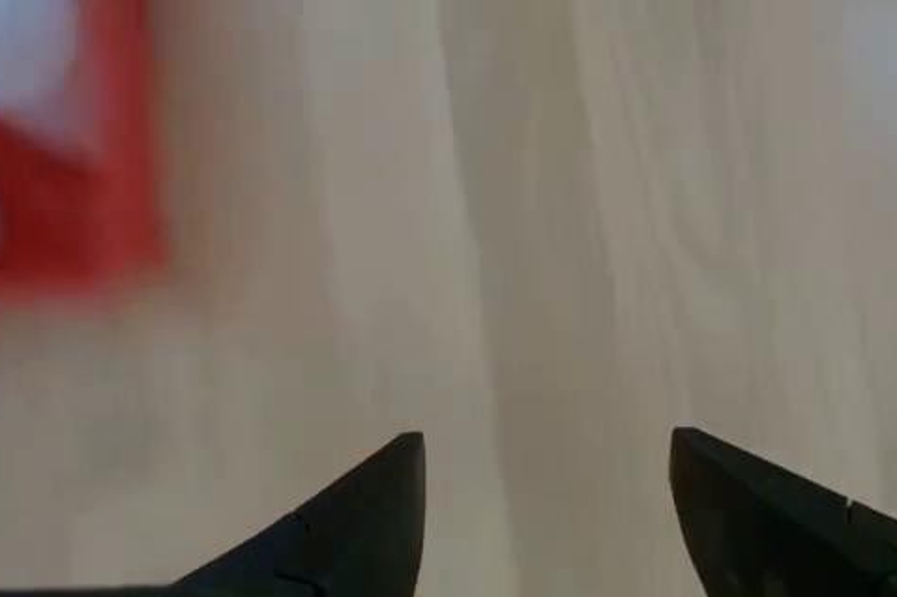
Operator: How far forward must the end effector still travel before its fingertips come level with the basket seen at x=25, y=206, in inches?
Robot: 3.6 inches
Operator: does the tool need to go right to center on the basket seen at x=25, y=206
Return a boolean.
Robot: False
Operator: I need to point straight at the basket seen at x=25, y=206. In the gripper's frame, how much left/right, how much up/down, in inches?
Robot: 6.0 inches to the left, then 1.3 inches up
